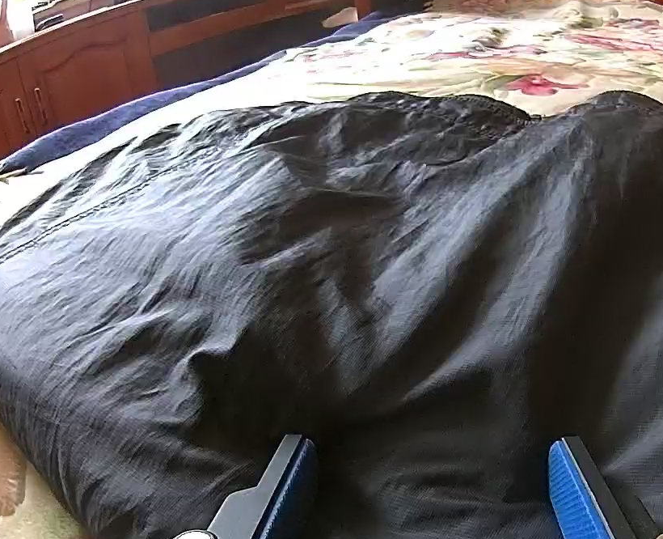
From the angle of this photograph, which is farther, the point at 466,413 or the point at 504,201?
the point at 504,201

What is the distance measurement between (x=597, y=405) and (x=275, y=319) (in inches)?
3.32

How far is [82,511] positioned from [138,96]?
137.0 centimetres

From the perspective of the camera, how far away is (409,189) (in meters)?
0.181

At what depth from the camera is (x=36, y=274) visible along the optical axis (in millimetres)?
192

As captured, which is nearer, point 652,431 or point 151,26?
point 652,431

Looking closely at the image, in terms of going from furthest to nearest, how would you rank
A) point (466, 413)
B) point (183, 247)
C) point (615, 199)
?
point (183, 247) > point (615, 199) > point (466, 413)

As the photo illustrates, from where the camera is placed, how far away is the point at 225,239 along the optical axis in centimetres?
16.3

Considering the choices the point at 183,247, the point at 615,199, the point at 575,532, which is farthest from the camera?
the point at 183,247

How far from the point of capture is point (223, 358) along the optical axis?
0.394 feet

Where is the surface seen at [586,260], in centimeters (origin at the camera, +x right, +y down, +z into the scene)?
(7.0, -0.4, 12.5)

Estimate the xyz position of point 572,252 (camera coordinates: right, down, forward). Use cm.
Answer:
(6.5, -0.6, 12.5)

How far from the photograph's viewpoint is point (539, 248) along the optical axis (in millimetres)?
130

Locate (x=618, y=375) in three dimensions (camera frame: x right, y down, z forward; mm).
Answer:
(72, 26, 108)

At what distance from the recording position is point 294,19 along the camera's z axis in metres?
1.672

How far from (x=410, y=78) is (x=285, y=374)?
1.202 ft

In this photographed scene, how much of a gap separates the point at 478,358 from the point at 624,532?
0.056 meters

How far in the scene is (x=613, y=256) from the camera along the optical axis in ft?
0.420

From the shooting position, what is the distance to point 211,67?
150.8 centimetres

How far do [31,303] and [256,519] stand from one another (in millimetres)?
143

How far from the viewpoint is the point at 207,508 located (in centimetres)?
9.8

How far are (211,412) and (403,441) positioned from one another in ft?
0.154
